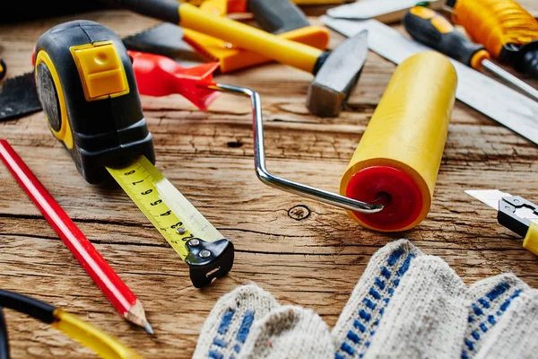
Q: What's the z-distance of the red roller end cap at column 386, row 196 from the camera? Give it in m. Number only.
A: 0.40
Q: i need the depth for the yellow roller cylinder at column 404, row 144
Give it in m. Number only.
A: 0.39
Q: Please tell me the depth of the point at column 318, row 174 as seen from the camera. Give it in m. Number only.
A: 0.46
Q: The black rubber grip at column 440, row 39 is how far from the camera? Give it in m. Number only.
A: 0.58
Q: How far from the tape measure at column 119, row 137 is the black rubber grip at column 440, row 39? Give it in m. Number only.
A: 0.28
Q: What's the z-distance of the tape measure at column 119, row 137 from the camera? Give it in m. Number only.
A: 0.42
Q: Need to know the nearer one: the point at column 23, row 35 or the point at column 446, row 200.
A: point at column 446, row 200
